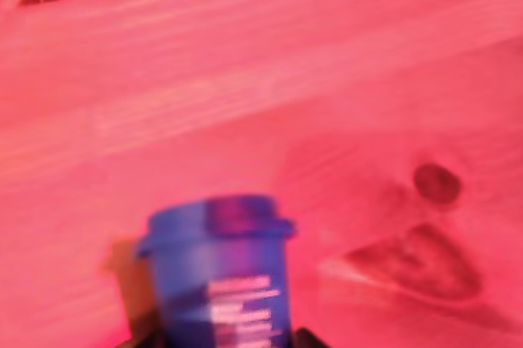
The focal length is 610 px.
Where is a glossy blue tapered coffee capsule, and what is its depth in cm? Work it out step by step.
Location: (221, 305)
Endpoints: (157, 308), (287, 308)
Size in pixels = 287 − 157 = 130 px
Actual size ≈ 2.7 cm
Distance from the camera = focal length × actual size / size in pixels = 610 × 2.7 / 130 = 12.7 cm
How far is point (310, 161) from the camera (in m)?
0.171
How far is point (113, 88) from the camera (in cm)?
16.3
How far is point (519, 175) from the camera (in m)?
0.189
